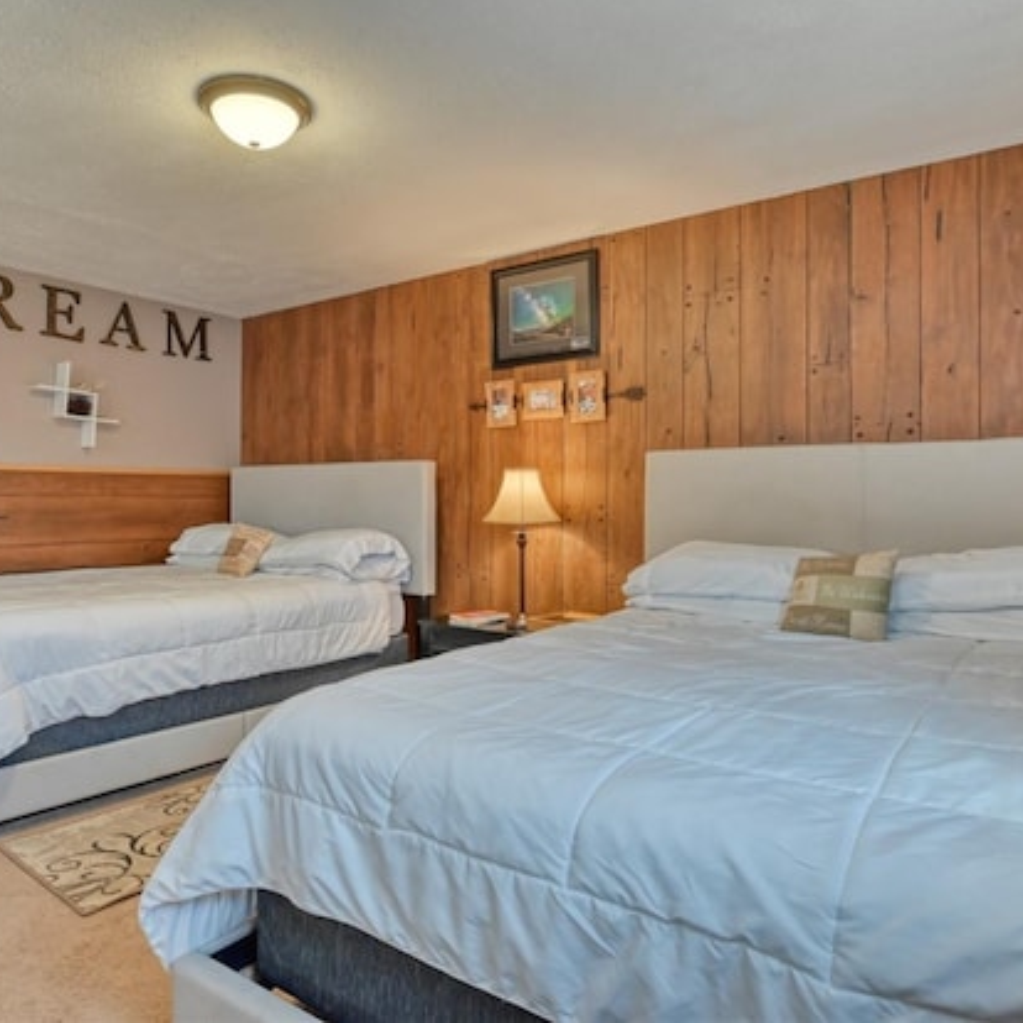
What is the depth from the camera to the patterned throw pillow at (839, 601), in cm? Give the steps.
Opposite edges: (787, 596), (891, 596)
True size parallel to the image plane: about 30.2 cm
Size in pixels = 891 - 787 = 104 px
Focal length: about 780 px
Distance from the camera = focal length * true size / size in pixels = 780 * 30.2 / 104 = 226.5 cm
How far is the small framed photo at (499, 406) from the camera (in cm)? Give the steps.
Opposite edges: (501, 380), (501, 427)
True size parallel to the image plane: about 23.7 cm
Size in pixels = 427 - 380 = 47 px
Distance from the camera = focal length * true size / size in pixels = 780 * 23.7 / 47 = 393.3 cm
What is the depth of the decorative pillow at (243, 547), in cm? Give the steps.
Opposite edges: (258, 527), (231, 575)
True size parallel to the image plane: about 27.7 cm
Size in pixels = sqrt((258 - 231)^2 + (575 - 527)^2) = 55 px
Distance from the camera = focal length * true size / size in pixels = 780 * 27.7 / 55 = 392.8 cm
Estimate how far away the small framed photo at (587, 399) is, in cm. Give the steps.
Opposite edges: (587, 370), (587, 422)
True size parallel to the image plane: about 23.9 cm
Size in pixels = 422 - 370 = 52 px
Distance from the camera = focal length * true size / size in pixels = 780 * 23.9 / 52 = 358.5 cm
